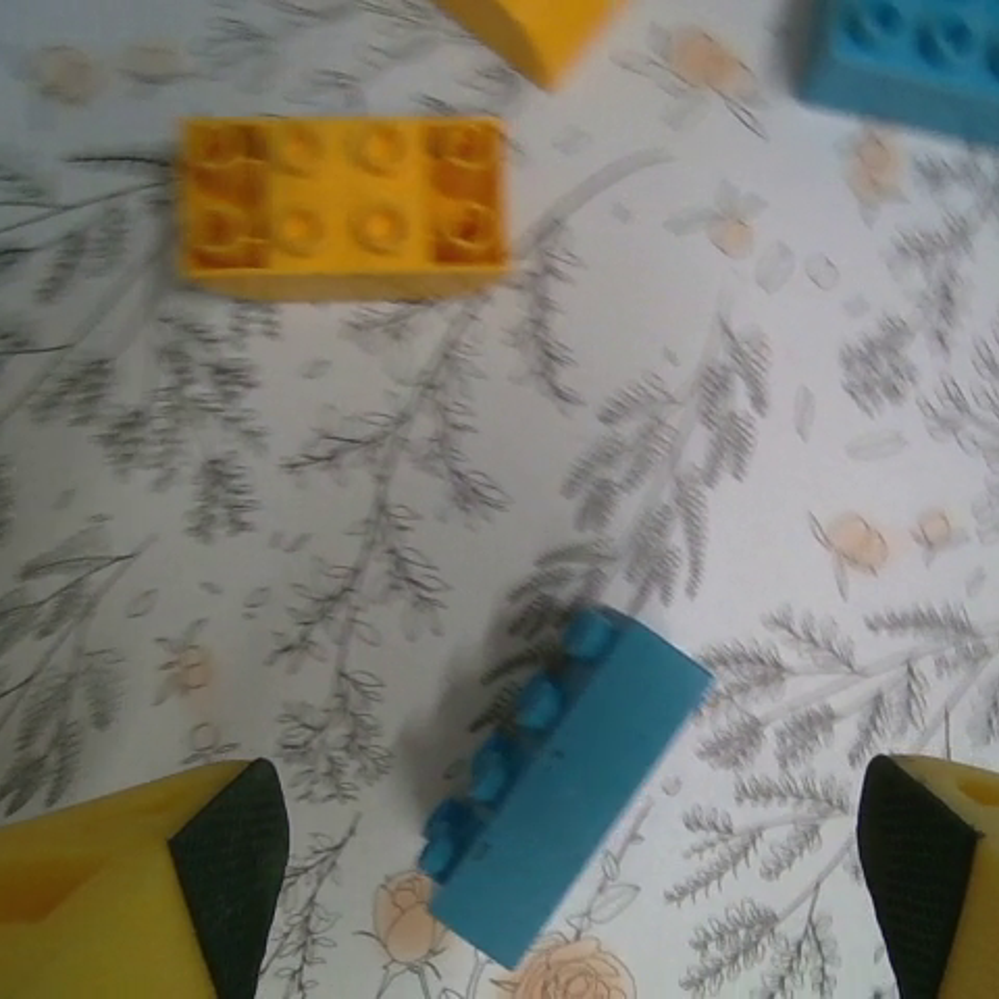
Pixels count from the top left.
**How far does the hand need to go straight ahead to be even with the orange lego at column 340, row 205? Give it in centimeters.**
9.8 centimeters.

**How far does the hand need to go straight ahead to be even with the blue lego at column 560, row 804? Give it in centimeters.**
3.7 centimeters.

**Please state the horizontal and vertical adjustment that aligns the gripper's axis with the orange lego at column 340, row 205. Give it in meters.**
0.044 meters left / 0.055 meters up.

